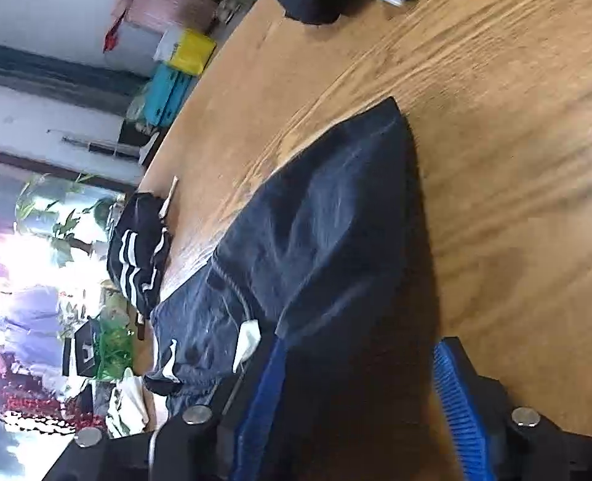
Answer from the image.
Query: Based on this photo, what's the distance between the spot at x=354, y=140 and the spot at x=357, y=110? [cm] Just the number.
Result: 5.5
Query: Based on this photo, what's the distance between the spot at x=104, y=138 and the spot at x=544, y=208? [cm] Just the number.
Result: 312.2
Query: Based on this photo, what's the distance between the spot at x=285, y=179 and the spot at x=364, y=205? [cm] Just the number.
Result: 8.6
